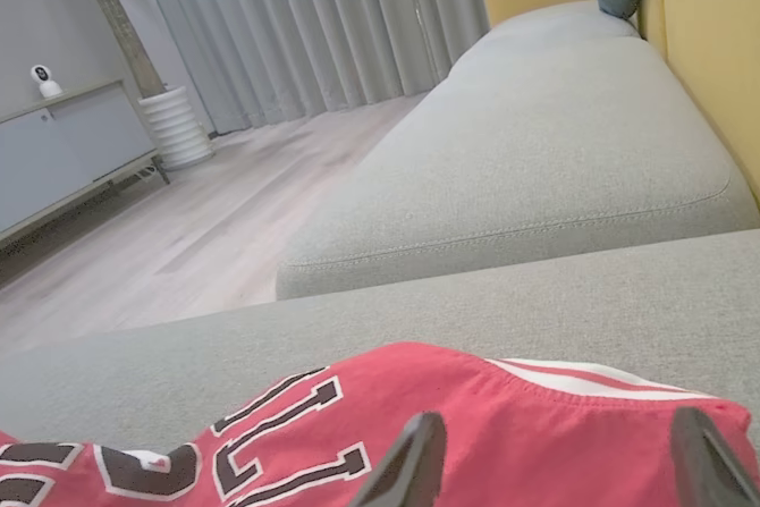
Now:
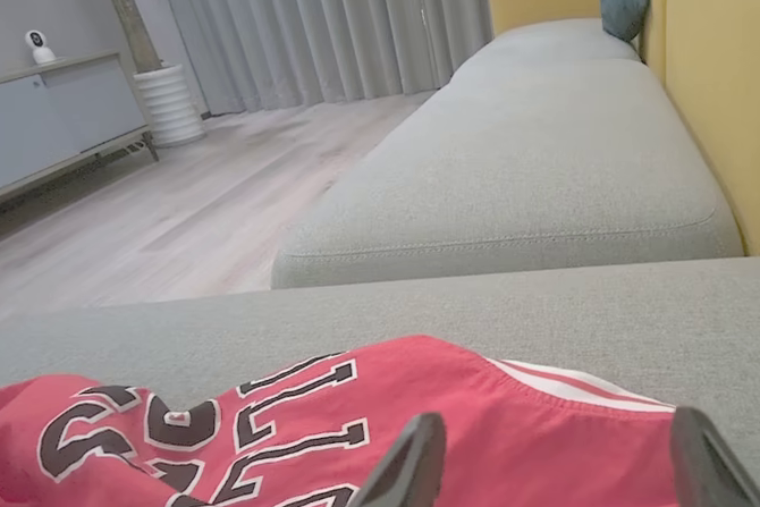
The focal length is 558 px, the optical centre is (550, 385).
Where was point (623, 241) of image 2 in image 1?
[633, 222]
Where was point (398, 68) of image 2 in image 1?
[398, 70]
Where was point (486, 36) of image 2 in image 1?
[482, 30]
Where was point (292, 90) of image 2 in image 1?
[294, 102]
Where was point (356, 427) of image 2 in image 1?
[353, 453]
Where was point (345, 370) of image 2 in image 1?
[328, 390]
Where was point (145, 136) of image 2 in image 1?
[155, 160]
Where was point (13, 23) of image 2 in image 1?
[17, 59]
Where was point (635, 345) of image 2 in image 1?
[652, 332]
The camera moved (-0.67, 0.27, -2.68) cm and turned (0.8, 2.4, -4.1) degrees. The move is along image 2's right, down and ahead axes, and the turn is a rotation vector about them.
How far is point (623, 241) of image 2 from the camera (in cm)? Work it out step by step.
Same point in image 1: (633, 222)
Lens distortion: small
With the camera's turn undone = (633, 222) rotated by (-0.8, -2.4, 4.1) degrees = (620, 237)
Disparity in y = 237 − 241 = -4 px, too small to triangulate
Depth ≈ 60.6 cm
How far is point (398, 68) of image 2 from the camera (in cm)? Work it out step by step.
Same point in image 1: (398, 70)
Lens distortion: small
With the camera's turn undone = (398, 70) rotated by (-0.8, -2.4, 4.1) degrees = (397, 66)
Disparity in y = 66 − 68 = -2 px, too small to triangulate
Depth ≈ 347.4 cm
